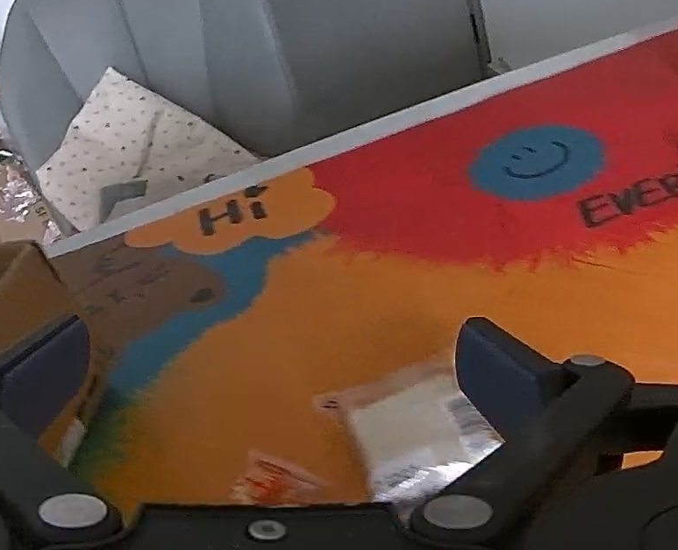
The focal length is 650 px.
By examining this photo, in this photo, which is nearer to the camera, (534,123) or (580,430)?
(580,430)

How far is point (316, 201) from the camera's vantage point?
0.459 meters

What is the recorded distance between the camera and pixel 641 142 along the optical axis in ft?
1.329

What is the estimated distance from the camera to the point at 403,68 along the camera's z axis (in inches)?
78.40

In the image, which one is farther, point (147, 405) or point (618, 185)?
point (618, 185)

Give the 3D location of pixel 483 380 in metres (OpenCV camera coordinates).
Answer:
(0.027, 0.020, 0.118)

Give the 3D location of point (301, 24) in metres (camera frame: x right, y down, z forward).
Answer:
(-0.104, -0.738, 1.834)

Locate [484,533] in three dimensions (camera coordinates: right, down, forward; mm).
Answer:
(14, 25, 59)

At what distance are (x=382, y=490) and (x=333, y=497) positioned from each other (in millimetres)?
39

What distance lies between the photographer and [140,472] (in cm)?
30.4

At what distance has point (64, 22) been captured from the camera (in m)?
0.946

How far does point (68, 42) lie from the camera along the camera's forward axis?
954 mm

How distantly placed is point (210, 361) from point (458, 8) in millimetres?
1839

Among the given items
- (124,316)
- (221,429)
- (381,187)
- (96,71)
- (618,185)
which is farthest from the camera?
(96,71)

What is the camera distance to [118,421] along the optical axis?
0.335 metres

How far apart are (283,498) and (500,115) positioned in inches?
13.29

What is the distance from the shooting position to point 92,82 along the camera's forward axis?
981 mm

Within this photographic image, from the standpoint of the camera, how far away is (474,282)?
35.2cm

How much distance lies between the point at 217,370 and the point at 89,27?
0.831m

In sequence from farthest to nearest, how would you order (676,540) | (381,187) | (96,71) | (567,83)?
(96,71) > (567,83) > (381,187) > (676,540)

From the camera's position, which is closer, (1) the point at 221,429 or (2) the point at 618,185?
(1) the point at 221,429

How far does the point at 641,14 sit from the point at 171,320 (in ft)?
3.645
